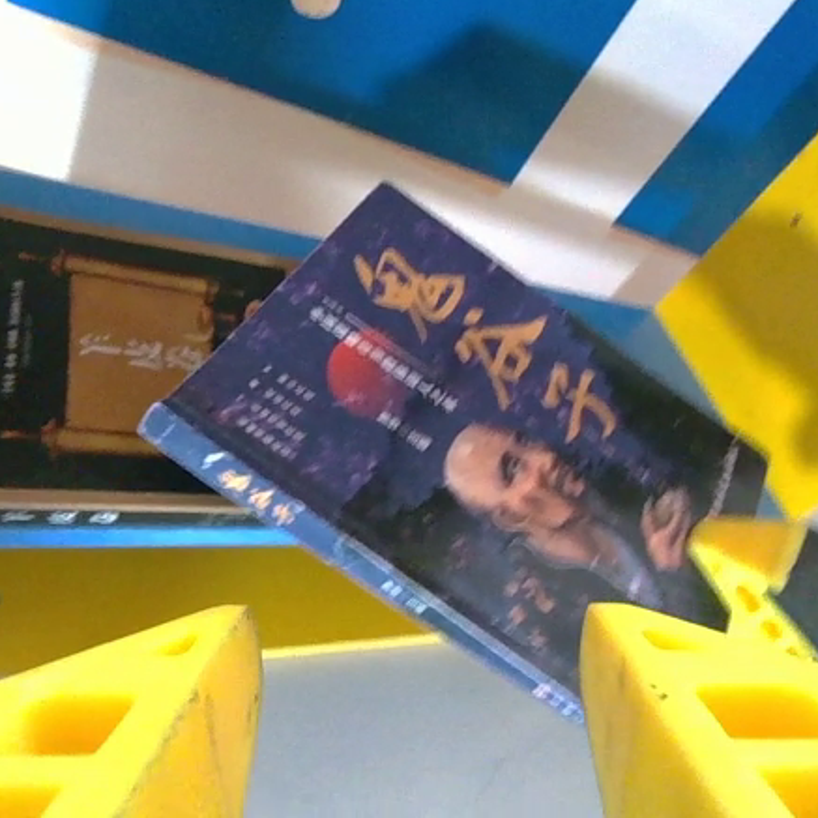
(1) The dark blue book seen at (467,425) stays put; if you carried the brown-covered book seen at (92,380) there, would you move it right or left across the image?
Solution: right
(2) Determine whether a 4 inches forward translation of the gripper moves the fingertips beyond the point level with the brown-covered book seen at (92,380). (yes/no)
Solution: no
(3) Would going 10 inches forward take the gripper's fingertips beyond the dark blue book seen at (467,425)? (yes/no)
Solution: yes
